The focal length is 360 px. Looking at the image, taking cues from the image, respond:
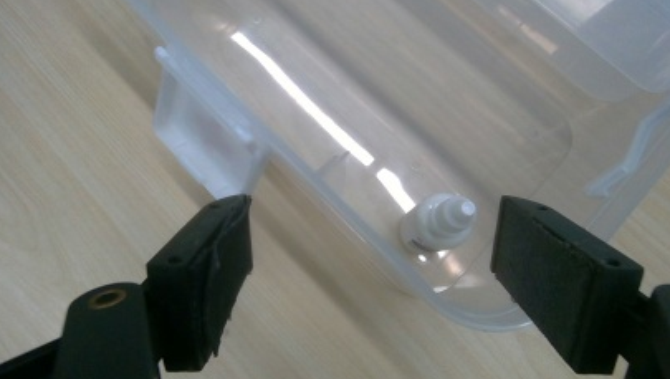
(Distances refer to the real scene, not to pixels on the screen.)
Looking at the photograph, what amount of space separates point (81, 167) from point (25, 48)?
0.353 ft

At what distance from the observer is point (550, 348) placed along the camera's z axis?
224 mm

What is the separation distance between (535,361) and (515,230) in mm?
182

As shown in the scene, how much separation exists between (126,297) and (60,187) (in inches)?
9.39

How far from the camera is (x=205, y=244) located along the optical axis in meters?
0.073

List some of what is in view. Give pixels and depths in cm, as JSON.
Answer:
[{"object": "small white bottle", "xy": [439, 222], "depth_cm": 17.6}]

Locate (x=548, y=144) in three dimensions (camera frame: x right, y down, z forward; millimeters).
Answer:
(151, -32, 252)

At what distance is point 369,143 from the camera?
0.828 feet

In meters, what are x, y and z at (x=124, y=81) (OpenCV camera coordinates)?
(-0.154, -0.079, 0.263)

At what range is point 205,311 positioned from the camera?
7.0 centimetres

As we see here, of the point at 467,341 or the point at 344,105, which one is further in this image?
the point at 344,105

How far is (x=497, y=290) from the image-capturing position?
0.232 metres

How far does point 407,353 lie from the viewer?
0.733ft

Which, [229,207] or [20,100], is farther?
[20,100]

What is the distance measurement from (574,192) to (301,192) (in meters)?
0.188

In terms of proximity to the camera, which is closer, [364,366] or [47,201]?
[364,366]

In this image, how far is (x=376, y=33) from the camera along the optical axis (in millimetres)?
271

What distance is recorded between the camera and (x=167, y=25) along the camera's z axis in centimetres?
27.2
